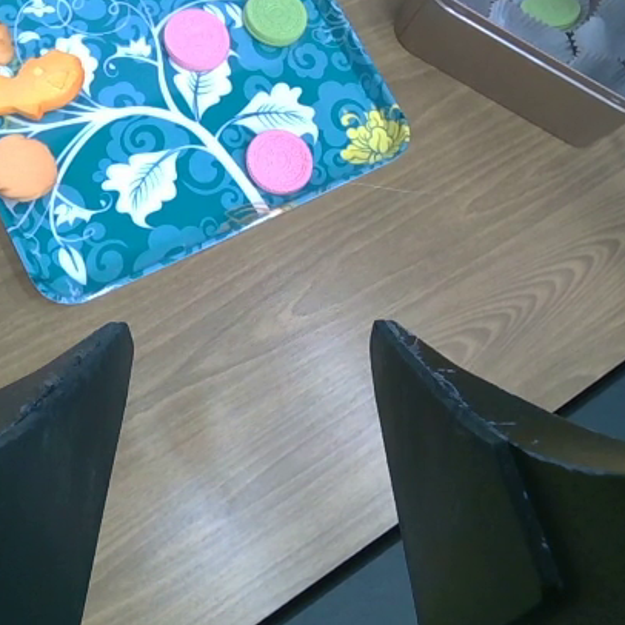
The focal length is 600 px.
> Would the gripper's fingertips be short of the pink cookie seen at (x=279, y=156) after a 10 centimetres push forward? Return JSON.
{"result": true}
> Which side is the green cookie seen at (x=556, y=10) on compared to the pink cookie seen at (x=279, y=156) in the image, right or left? Return JSON.
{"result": "right"}
> The pink cookie seen at (x=279, y=156) is the goal: which vertical direction on screen gets the green cookie seen at (x=556, y=10) there? Return JSON.
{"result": "down"}
